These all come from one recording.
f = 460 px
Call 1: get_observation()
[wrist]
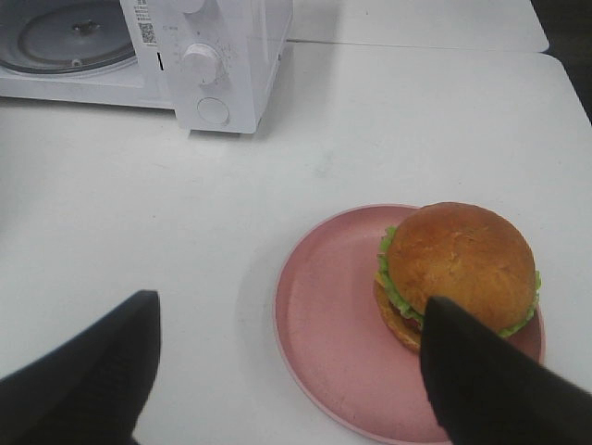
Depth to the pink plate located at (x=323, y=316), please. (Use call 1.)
Close to 39 cm.

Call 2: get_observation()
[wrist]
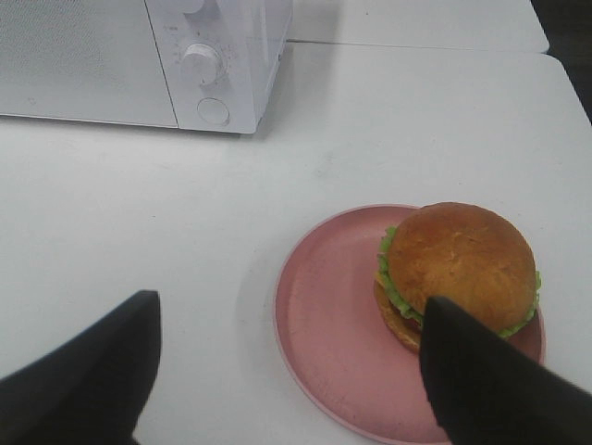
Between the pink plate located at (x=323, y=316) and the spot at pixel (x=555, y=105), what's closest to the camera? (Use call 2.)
Should be the pink plate located at (x=323, y=316).

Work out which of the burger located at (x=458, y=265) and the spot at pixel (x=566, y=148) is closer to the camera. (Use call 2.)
the burger located at (x=458, y=265)

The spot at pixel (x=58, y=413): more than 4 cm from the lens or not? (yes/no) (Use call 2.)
Yes.

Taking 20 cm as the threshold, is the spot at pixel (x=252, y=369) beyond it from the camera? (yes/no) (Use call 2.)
Yes.

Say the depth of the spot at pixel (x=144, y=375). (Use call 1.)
Depth: 11 cm.

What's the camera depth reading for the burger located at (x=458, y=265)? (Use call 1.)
Depth: 31 cm.

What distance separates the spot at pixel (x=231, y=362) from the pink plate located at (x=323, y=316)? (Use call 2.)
The distance is about 8 cm.

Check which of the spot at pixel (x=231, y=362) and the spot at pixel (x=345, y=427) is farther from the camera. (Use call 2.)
My answer is the spot at pixel (x=231, y=362).

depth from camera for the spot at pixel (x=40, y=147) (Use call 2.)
About 55 cm.

